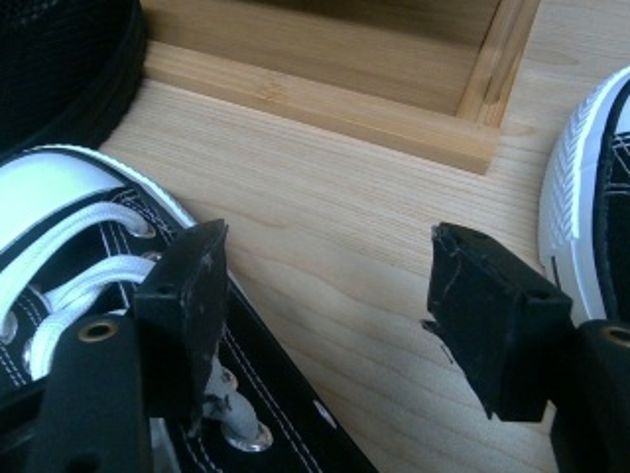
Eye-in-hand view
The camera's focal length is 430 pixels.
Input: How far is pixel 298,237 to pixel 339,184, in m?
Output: 0.033 meters
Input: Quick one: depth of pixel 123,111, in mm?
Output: 220 millimeters
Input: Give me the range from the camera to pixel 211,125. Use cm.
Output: 21.6 centimeters
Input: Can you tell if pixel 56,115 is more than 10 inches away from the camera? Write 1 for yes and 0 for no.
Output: 0
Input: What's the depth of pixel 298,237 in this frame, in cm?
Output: 18.1 centimeters
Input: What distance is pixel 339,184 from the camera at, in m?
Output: 0.195 meters
